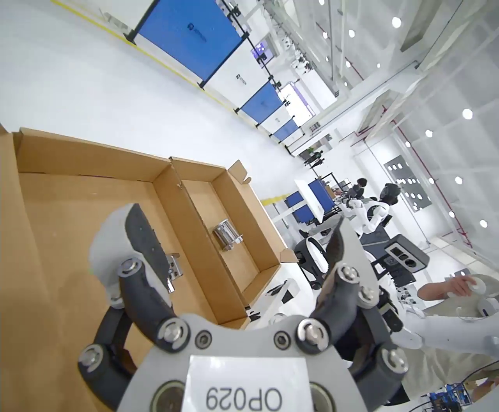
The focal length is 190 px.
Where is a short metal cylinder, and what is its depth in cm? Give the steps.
Position in the image: (226, 232)
Edges: (219, 223), (234, 244)
Size in pixels = √((234 − 219)² + (244 − 223)²) = 26 px
True size ≈ 5.8 cm
Distance = focal length × true size ÷ size in pixels = 190 × 5.8 ÷ 26 = 42.4 cm
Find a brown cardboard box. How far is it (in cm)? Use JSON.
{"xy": [61, 185], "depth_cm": 23.9}
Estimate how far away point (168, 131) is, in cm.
177.6
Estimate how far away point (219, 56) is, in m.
2.816
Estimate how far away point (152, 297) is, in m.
0.073
